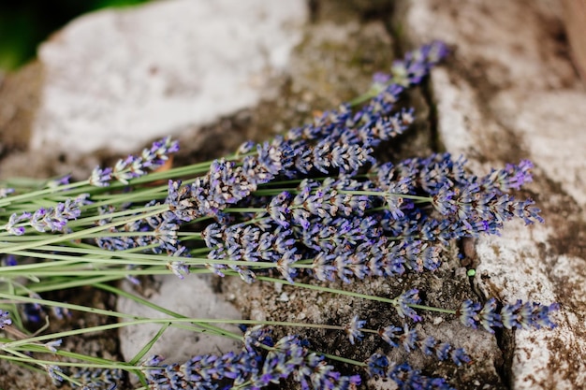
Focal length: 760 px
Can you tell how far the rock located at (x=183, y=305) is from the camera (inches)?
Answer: It's about 14.1 inches away.
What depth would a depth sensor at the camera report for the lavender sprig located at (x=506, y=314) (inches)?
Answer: I'd say 12.1 inches.
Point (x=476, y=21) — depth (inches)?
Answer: 16.7 inches from the camera.
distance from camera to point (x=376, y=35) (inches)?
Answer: Maybe 16.9 inches.
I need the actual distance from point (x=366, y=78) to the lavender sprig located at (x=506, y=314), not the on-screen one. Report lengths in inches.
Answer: ~6.3 inches
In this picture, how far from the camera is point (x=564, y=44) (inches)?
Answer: 16.6 inches or so.
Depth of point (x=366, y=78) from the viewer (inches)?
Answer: Estimated at 16.3 inches.
